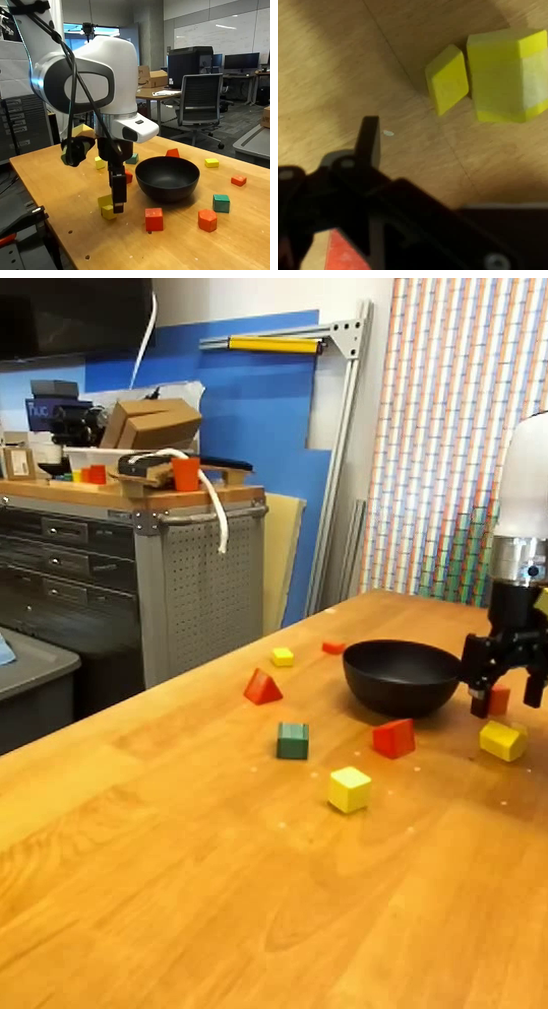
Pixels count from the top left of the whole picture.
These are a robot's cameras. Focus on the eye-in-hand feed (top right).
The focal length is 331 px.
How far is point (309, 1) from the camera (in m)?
0.175
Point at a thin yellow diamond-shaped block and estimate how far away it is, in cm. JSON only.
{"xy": [450, 83], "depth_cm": 16.9}
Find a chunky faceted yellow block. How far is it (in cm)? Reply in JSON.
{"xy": [507, 76], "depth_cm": 15.6}
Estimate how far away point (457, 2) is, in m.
0.178
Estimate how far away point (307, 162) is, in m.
0.199
